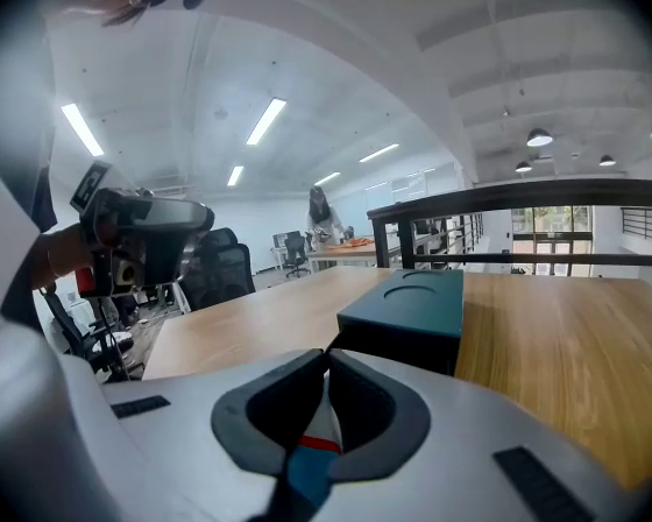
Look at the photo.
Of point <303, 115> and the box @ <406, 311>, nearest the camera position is the box @ <406, 311>.
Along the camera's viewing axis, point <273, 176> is 5.78 m out.
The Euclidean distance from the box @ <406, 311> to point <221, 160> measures 5.43 m.
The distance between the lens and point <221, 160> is 3.93 m.
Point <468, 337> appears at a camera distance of 0.22 m.
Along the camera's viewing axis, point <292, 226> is 6.42 m out.
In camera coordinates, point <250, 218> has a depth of 5.65 m.
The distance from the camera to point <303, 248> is 4.22 m.
